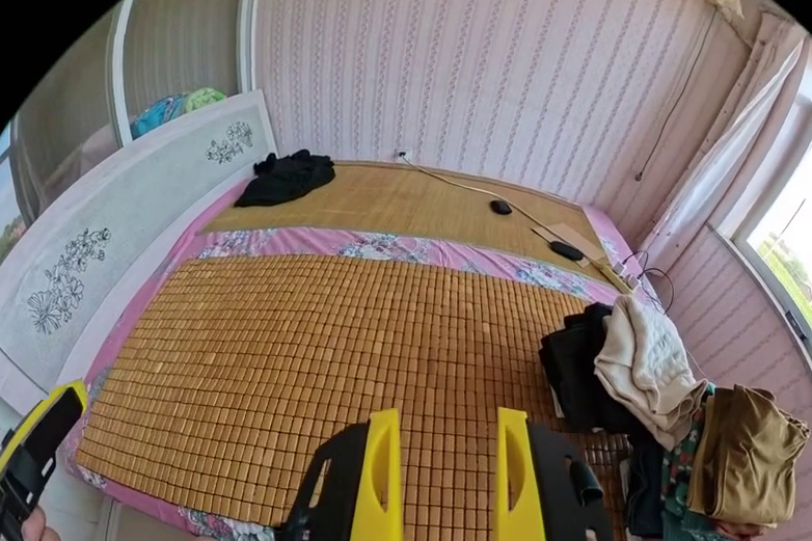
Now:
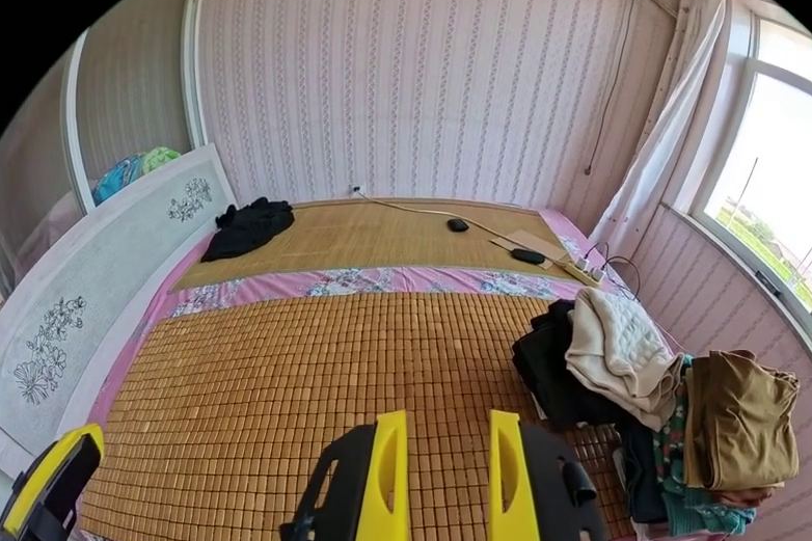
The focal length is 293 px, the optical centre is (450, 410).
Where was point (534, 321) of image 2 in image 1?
[567, 319]
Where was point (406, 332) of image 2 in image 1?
[436, 308]
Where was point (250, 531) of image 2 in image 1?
[255, 485]
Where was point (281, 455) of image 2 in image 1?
[296, 413]
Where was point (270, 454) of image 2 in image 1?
[284, 411]
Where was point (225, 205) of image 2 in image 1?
[266, 152]
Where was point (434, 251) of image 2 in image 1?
[474, 230]
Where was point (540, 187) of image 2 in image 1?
[588, 183]
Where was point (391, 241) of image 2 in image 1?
[432, 213]
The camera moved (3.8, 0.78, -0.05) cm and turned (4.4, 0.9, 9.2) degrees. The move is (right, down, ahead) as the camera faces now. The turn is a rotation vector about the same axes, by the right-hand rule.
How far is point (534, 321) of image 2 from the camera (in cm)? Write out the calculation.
In image 1: (567, 319)
Lens distortion: too large to triangulate
Depth ~ 74.2 cm
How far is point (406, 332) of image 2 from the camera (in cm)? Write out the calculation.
In image 1: (436, 308)
Lens distortion: small
With the camera's turn undone = (436, 308) rotated by (-4.4, -0.9, -9.2) degrees = (418, 336)
Disparity in x = 418 - 406 = 12 px
Pixels from centre = 418 - 450 = -32 px
Depth = (focal length * move right - pixels from centre * move ahead) / disparity = (293 * 3.8 - (-32) * (-0.05)) / 12 = (1113.4 - 1.6) / 12 = 1111.8 / 12 = 92.6 cm
